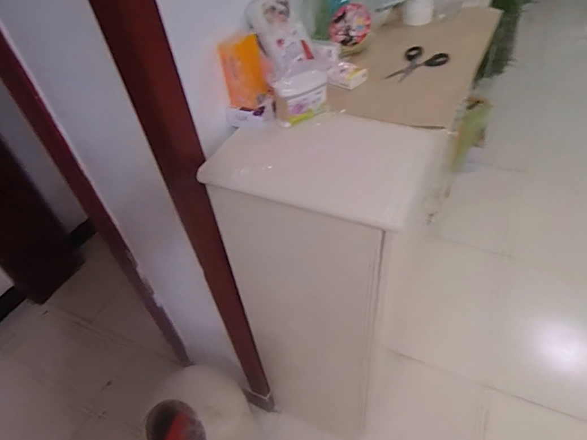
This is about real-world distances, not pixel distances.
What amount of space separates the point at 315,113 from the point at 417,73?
26.0 cm

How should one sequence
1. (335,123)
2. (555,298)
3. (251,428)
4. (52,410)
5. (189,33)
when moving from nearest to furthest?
(189,33), (335,123), (251,428), (52,410), (555,298)

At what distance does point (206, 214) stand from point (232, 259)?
0.122 m

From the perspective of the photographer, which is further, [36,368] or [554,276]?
[554,276]

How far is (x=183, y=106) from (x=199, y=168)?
98 mm

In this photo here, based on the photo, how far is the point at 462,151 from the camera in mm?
1954

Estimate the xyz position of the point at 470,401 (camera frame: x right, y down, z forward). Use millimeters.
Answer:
(568, 583, 1297)

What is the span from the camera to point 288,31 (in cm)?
76.5

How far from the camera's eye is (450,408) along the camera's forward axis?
1.296 metres

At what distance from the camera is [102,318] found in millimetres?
1704

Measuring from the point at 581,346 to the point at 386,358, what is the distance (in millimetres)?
886

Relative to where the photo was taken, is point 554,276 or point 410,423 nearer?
point 410,423

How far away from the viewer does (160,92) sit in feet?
1.961

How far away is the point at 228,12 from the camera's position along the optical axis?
2.511 feet

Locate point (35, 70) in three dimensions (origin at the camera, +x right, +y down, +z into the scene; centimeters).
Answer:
(-43.1, -24.9, 67.6)

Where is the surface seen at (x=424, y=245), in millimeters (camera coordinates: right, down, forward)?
(504, 97, 1557)

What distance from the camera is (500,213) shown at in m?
1.951

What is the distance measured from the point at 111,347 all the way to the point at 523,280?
5.846 feet

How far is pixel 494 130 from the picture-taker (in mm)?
2398

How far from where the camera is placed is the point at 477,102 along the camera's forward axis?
1979mm

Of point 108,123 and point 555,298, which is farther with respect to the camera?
point 555,298

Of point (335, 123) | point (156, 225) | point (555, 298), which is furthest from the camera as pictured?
point (555, 298)

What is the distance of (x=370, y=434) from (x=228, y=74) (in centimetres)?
119.0
